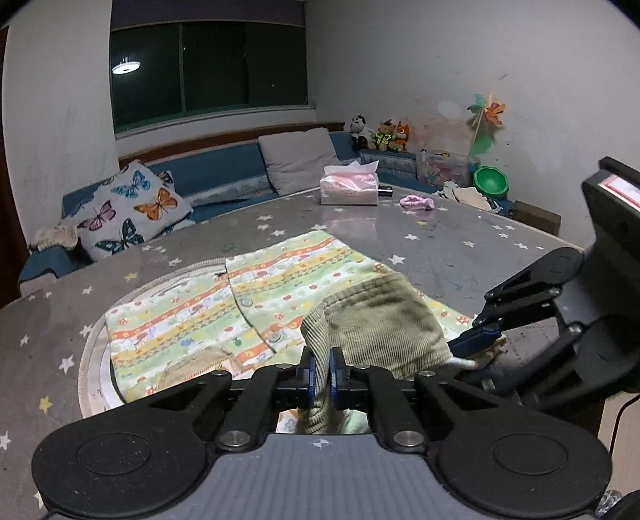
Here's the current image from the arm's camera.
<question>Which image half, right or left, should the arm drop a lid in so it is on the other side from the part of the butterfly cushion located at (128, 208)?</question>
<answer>Right.</answer>
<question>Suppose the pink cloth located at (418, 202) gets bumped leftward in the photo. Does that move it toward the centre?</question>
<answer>Yes.</answer>
